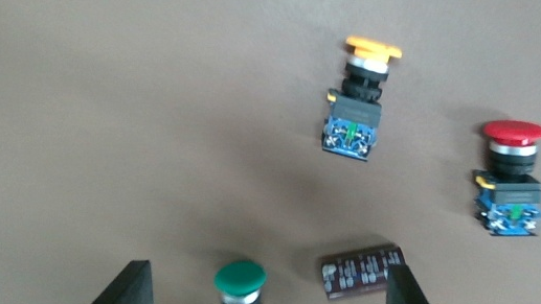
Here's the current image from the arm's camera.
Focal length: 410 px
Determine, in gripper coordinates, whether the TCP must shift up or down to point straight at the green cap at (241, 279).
Down.
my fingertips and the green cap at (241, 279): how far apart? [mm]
149 millimeters.
